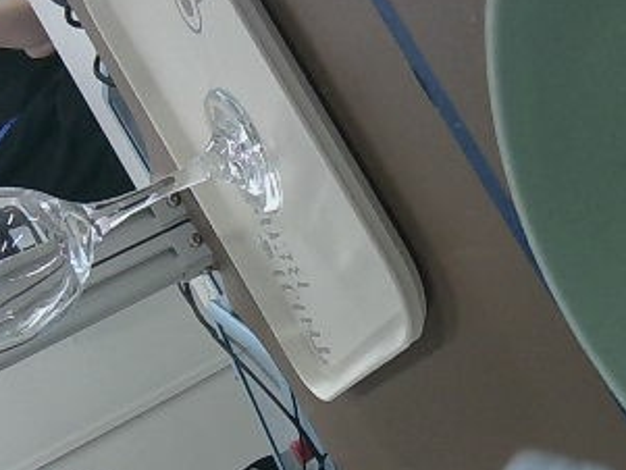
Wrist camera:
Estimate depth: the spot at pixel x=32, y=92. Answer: around 1814 mm
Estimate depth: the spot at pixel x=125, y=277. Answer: around 660 mm
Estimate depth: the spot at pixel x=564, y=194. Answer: around 182 mm
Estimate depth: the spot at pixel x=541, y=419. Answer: around 348 mm
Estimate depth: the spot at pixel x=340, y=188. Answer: around 380 mm
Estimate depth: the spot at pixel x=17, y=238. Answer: around 455 mm
